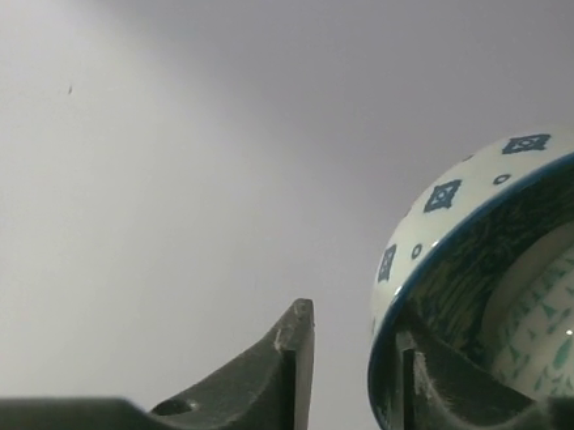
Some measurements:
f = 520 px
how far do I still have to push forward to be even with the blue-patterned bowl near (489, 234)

The axial distance from the jaws to the blue-patterned bowl near (489, 234) is 5 millimetres.

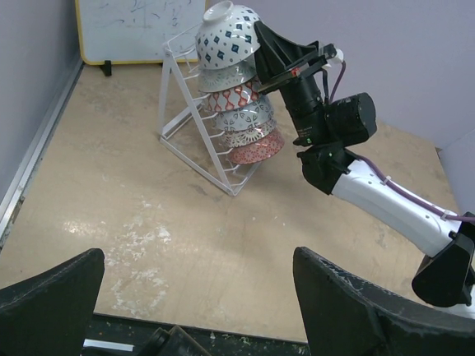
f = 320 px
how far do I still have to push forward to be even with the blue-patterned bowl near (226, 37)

The axial distance from the jaws to the blue-patterned bowl near (226, 37) is 414 millimetres.

